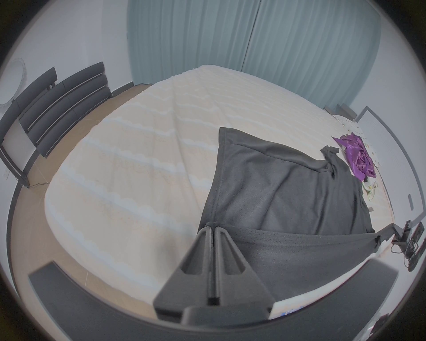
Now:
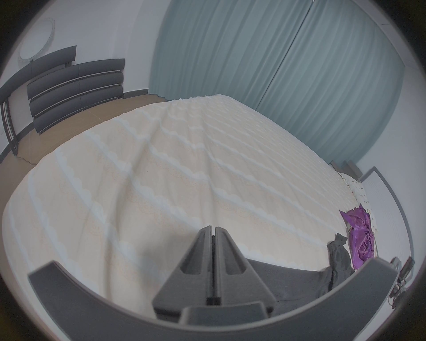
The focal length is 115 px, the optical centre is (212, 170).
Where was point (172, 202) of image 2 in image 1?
[203, 120]
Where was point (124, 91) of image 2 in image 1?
[112, 90]
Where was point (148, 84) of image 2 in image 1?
[132, 77]
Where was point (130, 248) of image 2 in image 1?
[188, 139]
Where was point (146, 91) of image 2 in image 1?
[132, 84]
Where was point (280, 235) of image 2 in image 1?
[274, 134]
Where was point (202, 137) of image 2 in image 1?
[205, 93]
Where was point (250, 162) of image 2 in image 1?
[243, 102]
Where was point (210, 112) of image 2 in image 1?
[203, 78]
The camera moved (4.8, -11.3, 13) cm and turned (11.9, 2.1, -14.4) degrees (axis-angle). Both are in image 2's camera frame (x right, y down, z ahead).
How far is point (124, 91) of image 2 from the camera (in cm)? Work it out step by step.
Same point in image 1: (112, 90)
Lens distortion: too large to triangulate
Estimated depth ≈ 119.8 cm
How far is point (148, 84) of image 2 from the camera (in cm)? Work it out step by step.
Same point in image 1: (132, 77)
Lens distortion: too large to triangulate
Estimated depth ≈ 150.1 cm
